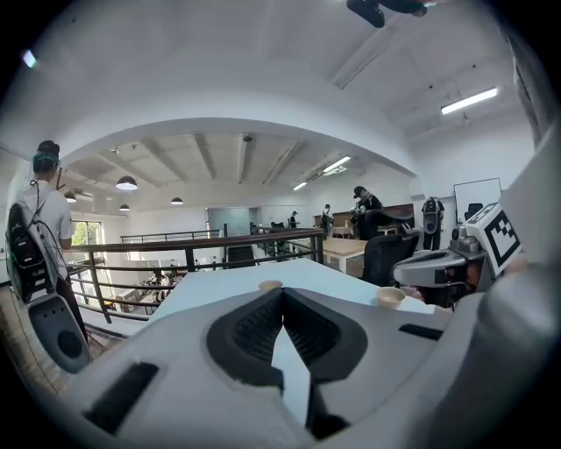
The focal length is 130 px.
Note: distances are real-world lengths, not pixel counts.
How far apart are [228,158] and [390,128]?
4.98m

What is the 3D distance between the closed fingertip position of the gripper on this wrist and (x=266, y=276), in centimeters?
76.1

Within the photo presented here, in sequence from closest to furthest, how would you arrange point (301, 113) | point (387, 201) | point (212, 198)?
point (301, 113), point (387, 201), point (212, 198)

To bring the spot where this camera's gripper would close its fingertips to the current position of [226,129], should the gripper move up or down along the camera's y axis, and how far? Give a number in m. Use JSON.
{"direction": "up", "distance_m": 1.055}

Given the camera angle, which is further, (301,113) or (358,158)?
(358,158)

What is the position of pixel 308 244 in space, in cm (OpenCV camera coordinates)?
(39.6, 27.6, 190.0)

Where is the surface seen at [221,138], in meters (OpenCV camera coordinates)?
(-1.736, -2.522, 3.288)

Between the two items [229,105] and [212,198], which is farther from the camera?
[212,198]

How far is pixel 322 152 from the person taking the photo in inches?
158.37

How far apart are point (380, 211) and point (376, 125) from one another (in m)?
2.46

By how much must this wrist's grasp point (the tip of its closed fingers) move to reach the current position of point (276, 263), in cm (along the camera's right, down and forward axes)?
(-4.4, 26.2, 95.9)

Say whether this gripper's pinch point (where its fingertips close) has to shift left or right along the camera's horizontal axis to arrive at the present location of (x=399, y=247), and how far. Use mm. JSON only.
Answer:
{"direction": "right", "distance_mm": 741}

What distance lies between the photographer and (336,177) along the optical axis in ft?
16.39

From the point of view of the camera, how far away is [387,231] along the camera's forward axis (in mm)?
3477

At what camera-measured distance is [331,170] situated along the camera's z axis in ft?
13.65

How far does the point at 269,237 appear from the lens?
3.906ft

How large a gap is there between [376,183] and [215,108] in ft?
16.07

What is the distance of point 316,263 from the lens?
1006 mm

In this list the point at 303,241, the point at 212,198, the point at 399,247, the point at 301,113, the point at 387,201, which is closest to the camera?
the point at 399,247

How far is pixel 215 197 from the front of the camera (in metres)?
5.19

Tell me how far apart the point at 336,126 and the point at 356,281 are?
1.84m

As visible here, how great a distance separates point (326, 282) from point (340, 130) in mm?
1860

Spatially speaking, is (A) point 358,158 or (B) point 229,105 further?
(A) point 358,158

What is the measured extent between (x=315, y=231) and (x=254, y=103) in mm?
1505

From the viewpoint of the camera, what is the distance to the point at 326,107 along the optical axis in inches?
56.16

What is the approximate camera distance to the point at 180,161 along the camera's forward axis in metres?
3.84

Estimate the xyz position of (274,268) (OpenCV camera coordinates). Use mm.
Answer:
(-45, 320, 948)
